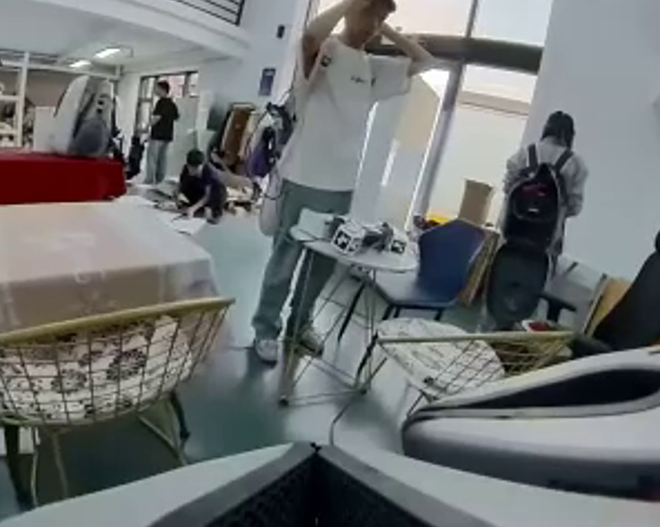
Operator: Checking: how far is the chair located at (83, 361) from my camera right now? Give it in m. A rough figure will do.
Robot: Estimated at 0.59 m.
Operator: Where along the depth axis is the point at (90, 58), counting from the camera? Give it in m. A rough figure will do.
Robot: 4.36 m or so.
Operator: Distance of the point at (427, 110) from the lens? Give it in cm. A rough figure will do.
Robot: That's 348 cm.
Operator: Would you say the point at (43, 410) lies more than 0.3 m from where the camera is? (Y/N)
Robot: Y
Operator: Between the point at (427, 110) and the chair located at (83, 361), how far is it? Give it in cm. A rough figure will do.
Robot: They're about 381 cm apart.
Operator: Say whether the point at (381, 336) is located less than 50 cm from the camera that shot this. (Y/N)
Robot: N
